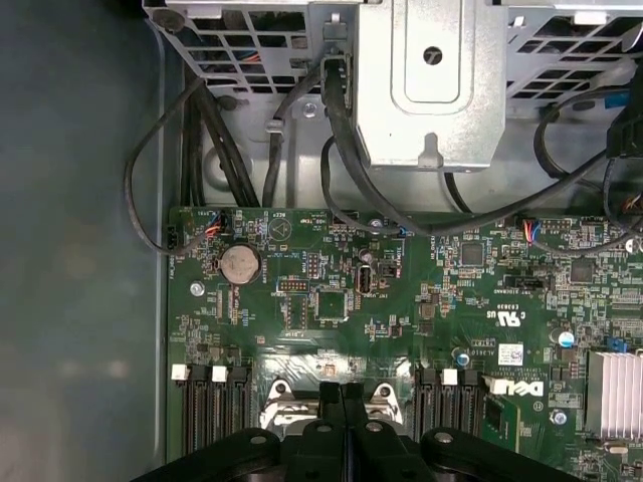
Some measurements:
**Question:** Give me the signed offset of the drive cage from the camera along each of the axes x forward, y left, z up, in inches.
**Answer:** (5.0, -1.4, 2.1)

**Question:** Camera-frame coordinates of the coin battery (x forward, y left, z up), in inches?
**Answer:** (8.2, 1.6, -0.4)

